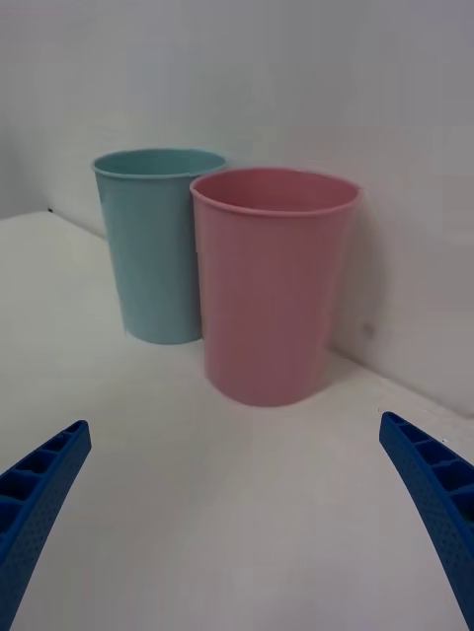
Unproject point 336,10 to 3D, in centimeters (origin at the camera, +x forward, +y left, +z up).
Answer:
(35.3, -9.5, 28.5)

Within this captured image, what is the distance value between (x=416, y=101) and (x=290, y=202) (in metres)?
0.149

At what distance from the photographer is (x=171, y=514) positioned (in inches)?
12.69

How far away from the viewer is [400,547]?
0.301 meters

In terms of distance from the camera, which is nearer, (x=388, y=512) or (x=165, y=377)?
(x=388, y=512)

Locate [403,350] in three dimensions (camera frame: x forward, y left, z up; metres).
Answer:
(0.451, -0.199, -0.037)

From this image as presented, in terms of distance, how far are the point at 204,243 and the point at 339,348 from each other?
25.0 centimetres

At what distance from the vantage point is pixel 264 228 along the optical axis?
0.319 metres

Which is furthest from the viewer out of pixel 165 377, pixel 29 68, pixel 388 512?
pixel 29 68

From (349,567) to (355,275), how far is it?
0.962ft

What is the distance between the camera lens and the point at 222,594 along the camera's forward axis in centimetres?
27.3

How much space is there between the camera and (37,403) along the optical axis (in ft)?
1.397

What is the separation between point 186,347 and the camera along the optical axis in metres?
0.512

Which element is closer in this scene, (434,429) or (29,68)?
(434,429)

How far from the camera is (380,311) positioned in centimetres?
44.9

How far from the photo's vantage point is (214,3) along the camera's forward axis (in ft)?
1.417

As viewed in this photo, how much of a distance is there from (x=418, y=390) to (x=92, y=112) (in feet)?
2.240

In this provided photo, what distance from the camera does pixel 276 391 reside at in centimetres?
42.5

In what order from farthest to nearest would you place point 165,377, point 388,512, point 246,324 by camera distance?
point 165,377
point 246,324
point 388,512

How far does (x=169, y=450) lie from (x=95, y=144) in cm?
59.0

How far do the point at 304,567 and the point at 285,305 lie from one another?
216 mm

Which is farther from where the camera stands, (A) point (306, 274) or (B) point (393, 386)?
(B) point (393, 386)

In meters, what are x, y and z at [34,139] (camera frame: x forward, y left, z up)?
(0.876, 0.454, 0.410)
